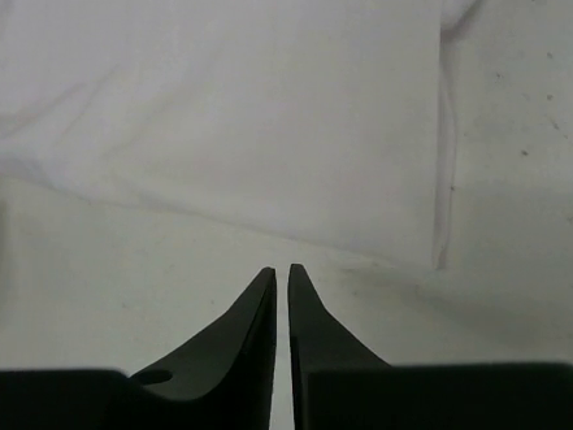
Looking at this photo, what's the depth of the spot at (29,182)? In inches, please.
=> 14.1
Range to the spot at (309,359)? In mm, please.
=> 81
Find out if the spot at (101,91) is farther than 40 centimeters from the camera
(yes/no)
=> No.
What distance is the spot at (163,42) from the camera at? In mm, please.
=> 258
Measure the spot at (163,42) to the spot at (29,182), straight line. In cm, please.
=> 16.7
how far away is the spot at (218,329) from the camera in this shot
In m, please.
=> 0.099
